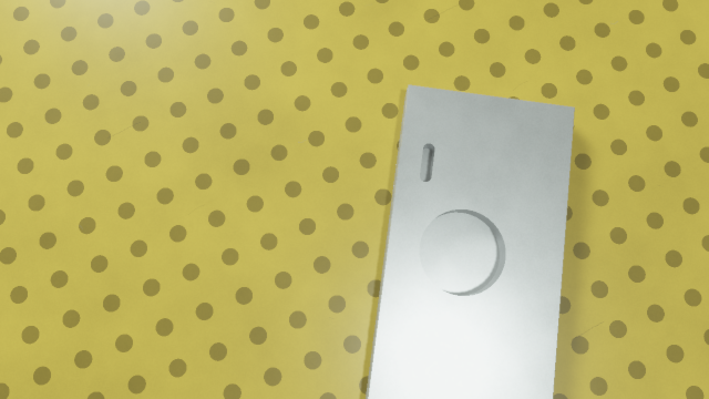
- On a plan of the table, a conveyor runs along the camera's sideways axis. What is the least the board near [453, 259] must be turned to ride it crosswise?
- 7 deg
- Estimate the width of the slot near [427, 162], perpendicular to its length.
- 0.6 centimeters
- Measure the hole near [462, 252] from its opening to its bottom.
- 1.2 centimeters
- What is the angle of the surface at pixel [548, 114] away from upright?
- 90 deg
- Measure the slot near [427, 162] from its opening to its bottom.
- 1.0 centimeters
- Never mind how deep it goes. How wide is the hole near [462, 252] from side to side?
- 4.3 centimeters
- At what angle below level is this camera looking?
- 81 deg
